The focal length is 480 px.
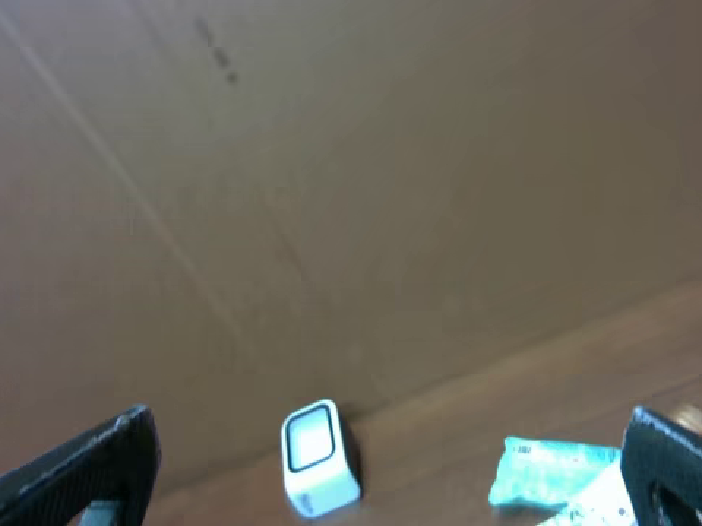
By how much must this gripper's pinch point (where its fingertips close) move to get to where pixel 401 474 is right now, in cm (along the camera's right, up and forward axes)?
(5.9, -24.4, 52.7)

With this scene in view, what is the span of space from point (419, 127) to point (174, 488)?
0.74 metres

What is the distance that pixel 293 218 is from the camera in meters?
0.64

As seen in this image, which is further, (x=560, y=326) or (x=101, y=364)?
(x=101, y=364)

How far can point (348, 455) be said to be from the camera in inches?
25.12

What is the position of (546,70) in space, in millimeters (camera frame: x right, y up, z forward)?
(233, 229, 544)

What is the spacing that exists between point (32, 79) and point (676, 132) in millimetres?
785

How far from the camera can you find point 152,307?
704 millimetres

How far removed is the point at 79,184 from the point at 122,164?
65 mm

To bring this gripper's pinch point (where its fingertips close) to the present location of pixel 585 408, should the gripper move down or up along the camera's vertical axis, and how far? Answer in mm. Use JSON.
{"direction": "down", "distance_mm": 143}

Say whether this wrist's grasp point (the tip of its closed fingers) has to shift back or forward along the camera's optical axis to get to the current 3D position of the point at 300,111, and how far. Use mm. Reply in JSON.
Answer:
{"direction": "forward", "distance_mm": 484}

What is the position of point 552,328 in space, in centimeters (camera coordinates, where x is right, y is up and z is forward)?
(30.1, -9.7, 68.7)

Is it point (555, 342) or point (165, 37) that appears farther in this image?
point (555, 342)

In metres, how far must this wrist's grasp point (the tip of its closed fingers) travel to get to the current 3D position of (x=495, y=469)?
0.53

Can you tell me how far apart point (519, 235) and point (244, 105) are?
15.44 inches

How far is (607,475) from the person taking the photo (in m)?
0.43

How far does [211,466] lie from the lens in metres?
0.83

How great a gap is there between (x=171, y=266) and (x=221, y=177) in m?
0.15

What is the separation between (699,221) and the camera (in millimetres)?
610

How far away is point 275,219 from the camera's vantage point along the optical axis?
2.096 ft

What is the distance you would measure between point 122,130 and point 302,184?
226mm

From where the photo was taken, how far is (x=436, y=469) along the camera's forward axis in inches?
23.51

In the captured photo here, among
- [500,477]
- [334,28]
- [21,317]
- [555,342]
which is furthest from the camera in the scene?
[21,317]

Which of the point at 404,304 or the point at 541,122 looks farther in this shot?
the point at 404,304

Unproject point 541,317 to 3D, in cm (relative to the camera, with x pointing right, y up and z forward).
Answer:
(28.3, -8.1, 68.1)

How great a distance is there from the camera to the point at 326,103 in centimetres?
57.3

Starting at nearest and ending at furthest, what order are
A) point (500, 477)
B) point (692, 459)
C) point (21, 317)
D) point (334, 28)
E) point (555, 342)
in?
1. point (692, 459)
2. point (500, 477)
3. point (334, 28)
4. point (555, 342)
5. point (21, 317)
